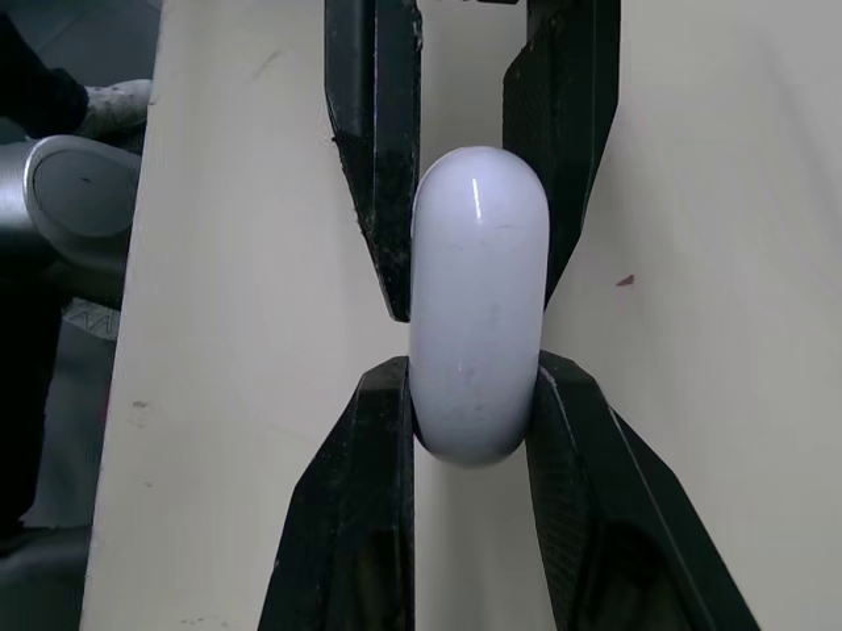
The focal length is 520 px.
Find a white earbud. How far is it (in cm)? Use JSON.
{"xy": [480, 216], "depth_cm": 7.3}
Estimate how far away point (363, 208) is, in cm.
8.3
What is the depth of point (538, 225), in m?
0.076
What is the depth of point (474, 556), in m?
0.138
